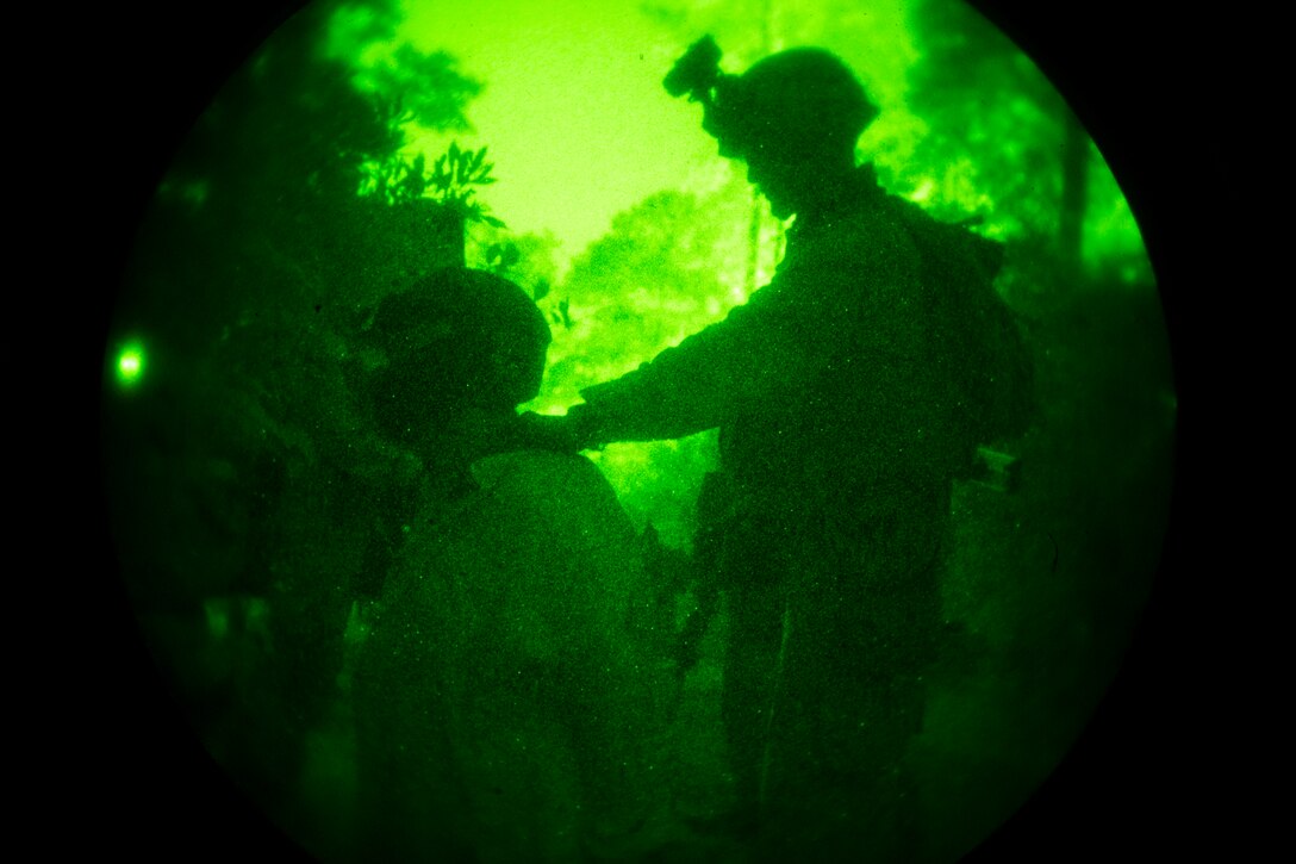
| the soldier's helmet at (777, 101) depth | 1.52 meters |
| the silhouetted figure at (818, 454) range from camera | 1.51 meters |
| depth reading for the surface at (1033, 138) | 1.69 meters |
| distance from camera to the surface at (786, 79) | 1.54 meters |
| measured depth of the surface at (1097, 443) | 1.67 meters |
| camera range to the surface at (322, 501) | 1.52 meters |
